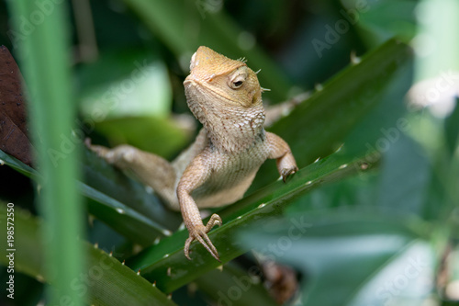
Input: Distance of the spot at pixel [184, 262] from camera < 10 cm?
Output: No.
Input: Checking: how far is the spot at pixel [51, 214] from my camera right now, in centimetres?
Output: 15.5 cm.
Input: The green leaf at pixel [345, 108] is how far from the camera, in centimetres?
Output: 26.6 cm.
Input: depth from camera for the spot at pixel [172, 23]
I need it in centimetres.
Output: 33.2 cm.
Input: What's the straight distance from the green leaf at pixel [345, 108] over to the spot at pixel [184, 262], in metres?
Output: 0.078 m.
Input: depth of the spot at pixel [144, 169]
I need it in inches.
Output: 11.4 in.
